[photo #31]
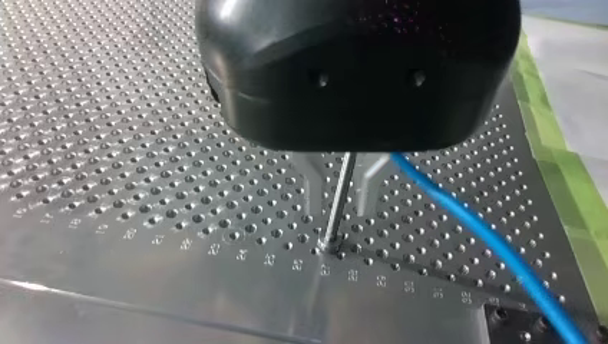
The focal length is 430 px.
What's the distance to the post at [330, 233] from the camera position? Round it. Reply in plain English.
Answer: Maybe 12 inches.
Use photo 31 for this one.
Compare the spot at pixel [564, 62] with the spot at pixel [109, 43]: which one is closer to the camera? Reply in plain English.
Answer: The spot at pixel [109, 43], by the look of it.
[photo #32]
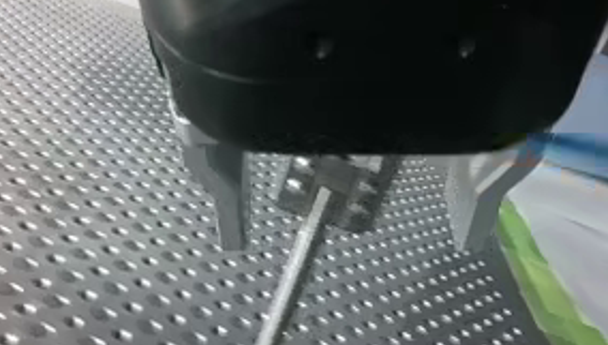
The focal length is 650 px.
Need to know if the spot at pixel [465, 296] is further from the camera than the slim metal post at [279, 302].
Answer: yes
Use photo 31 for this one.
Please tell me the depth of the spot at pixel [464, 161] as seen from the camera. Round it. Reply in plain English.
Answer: Roughly 17 inches from the viewpoint.
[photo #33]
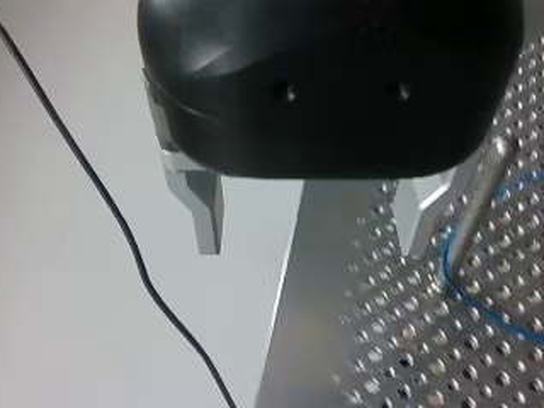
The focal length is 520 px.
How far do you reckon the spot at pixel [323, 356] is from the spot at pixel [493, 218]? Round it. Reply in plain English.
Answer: About 7 inches, straight-line.
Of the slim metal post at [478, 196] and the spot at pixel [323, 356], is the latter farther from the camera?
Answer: yes
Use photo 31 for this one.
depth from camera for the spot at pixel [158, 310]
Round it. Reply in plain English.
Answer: Estimated at 11 inches.
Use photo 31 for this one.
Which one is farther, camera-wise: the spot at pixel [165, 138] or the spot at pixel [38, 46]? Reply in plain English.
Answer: The spot at pixel [38, 46], I'd say.
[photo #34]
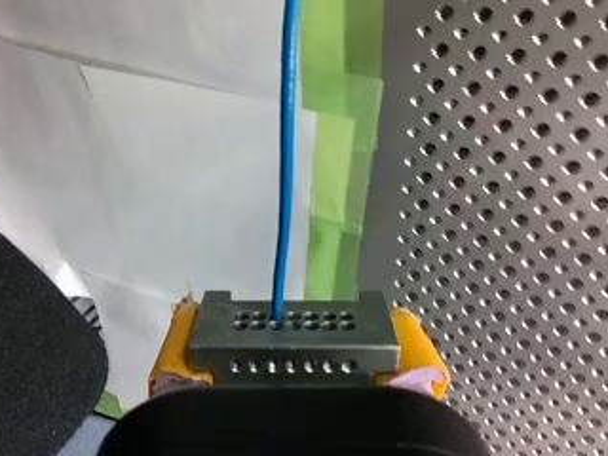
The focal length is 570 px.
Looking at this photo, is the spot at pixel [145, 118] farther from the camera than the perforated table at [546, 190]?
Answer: yes
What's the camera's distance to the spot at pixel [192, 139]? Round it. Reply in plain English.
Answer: Close to 17 inches.
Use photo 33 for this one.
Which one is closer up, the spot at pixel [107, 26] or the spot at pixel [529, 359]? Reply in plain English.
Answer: I'd say the spot at pixel [529, 359].
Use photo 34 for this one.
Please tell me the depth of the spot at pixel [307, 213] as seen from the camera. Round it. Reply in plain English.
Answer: I'd say 17 inches.
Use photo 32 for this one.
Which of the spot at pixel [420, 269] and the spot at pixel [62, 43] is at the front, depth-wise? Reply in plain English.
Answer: The spot at pixel [420, 269] is closest.
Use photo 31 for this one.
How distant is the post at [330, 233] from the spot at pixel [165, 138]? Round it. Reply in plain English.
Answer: My estimate is 7 inches.
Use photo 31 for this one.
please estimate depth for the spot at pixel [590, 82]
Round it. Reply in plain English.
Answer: Its depth is about 24 inches.
